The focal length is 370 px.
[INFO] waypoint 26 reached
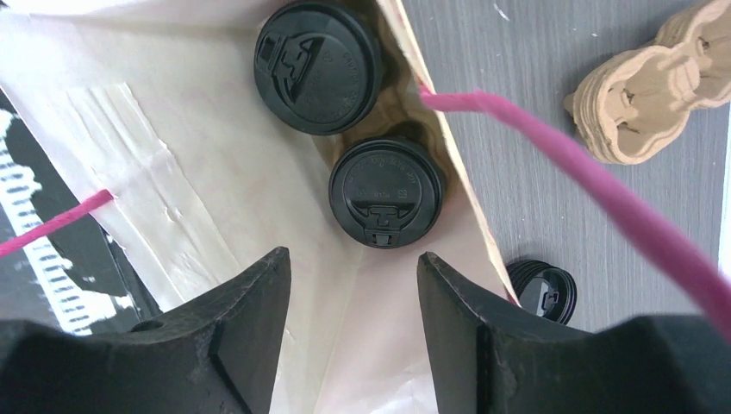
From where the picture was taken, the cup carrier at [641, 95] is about 40 centimetres away.
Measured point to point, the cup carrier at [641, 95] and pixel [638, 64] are 6 centimetres apart.
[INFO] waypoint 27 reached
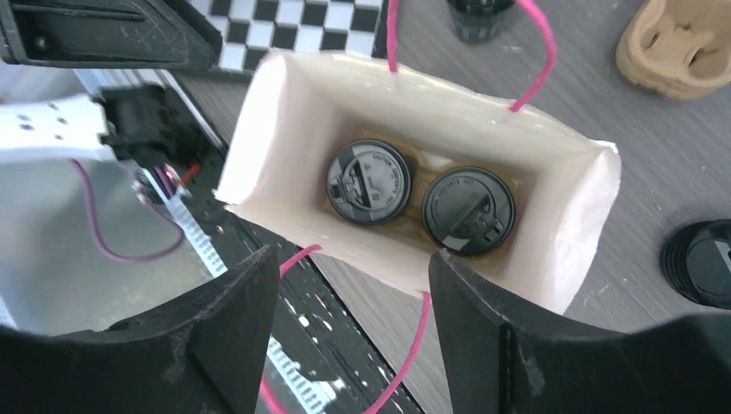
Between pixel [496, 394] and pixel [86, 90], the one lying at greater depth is pixel [86, 90].
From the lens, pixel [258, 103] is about 25 centimetres away.
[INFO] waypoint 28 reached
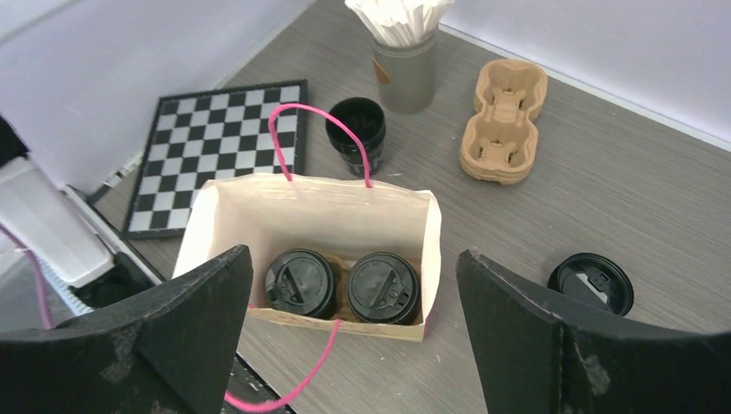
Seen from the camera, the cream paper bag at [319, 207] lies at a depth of 39 centimetres.
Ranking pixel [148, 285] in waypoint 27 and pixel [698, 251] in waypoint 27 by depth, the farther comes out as pixel [148, 285] in waypoint 27.
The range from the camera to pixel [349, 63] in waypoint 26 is 25 centimetres.
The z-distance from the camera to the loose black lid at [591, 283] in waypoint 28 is 49 centimetres.
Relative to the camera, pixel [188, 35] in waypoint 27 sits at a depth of 19 centimetres.
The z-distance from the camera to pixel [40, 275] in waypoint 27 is 60 centimetres.
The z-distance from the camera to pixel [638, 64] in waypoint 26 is 36 centimetres.
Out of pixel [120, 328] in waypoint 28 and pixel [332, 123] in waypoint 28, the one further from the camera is pixel [332, 123] in waypoint 28.
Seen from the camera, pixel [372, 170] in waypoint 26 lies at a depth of 29 centimetres.
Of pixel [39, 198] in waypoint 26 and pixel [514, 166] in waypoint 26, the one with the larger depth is pixel [514, 166] in waypoint 26.
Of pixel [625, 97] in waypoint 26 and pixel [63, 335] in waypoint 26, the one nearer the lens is pixel [63, 335] in waypoint 26.
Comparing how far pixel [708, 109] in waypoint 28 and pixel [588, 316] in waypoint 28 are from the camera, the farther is pixel [708, 109] in waypoint 28.
